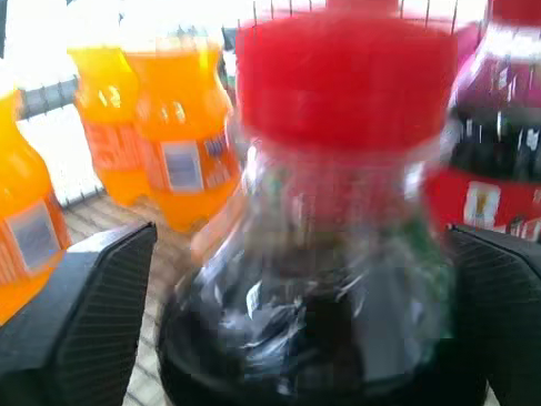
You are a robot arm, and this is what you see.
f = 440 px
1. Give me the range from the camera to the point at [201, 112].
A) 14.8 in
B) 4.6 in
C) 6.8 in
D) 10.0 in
D
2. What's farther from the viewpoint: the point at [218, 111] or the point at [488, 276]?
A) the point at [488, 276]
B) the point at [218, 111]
B
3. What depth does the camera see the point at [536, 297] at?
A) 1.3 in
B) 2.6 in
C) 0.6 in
B
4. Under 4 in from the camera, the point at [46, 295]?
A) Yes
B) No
A
